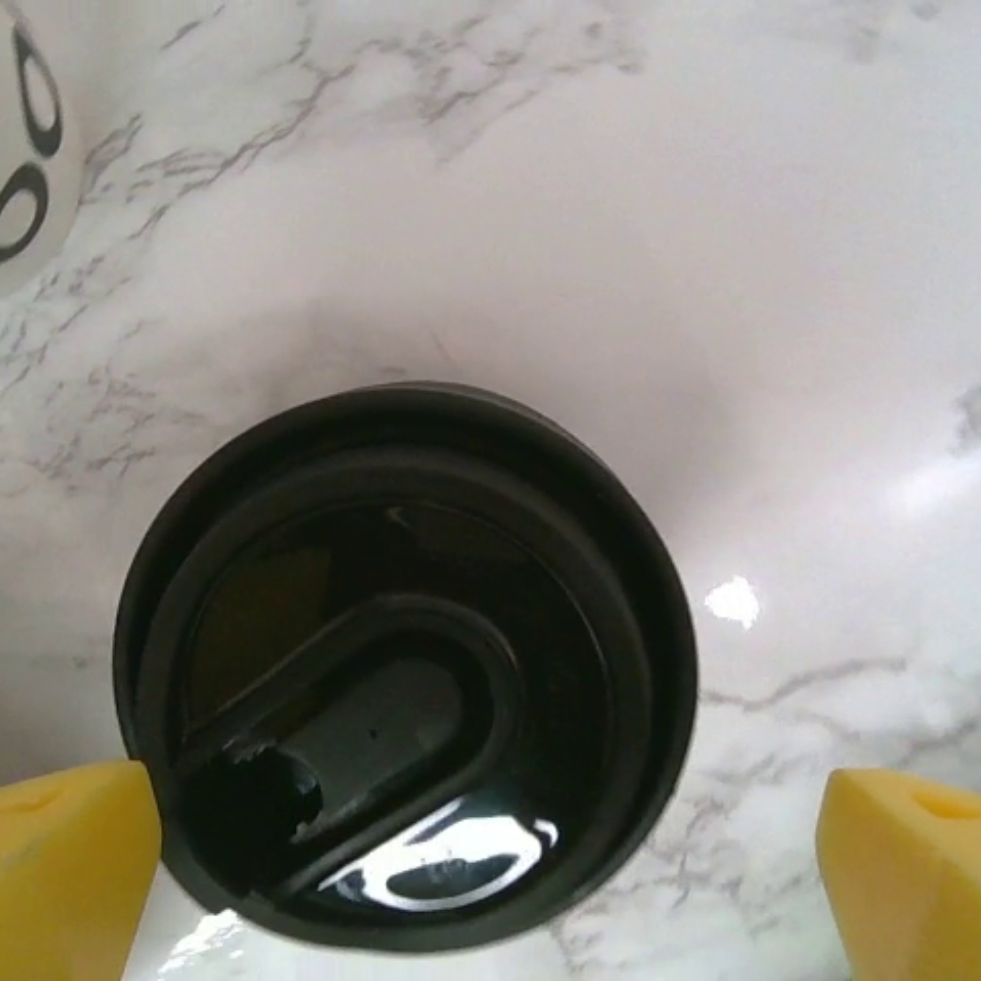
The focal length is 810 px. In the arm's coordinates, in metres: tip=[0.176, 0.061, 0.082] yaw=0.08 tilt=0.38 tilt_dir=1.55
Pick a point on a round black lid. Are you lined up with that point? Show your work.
Round black lid: at (407, 663)
Where the gripper would land: (482, 734)
Error right in the image ≈ -0.010 m
Error up in the image ≈ 0.010 m
Image right, in the arm's axes = (cos(yaw), sin(yaw)) = (cos(0.08), sin(0.08)) = (0.997, 0.080)
Image up, in the arm's axes = (-sin(yaw), cos(yaw)) = (-0.080, 0.997)
Move = error right × image right + error up × image up = -0.010 × (0.997, 0.080) + 0.010 × (-0.080, 0.997) = (-0.011, 0.009) m
New position = tip + move = (0.176, 0.061) + (-0.011, 0.009) = (0.165, 0.070) m
Distance to move = √((-0.011)² + 0.009²) = 0.014 m
Lined up (within 0.02 m)? 0.014 < 0.02, so yes
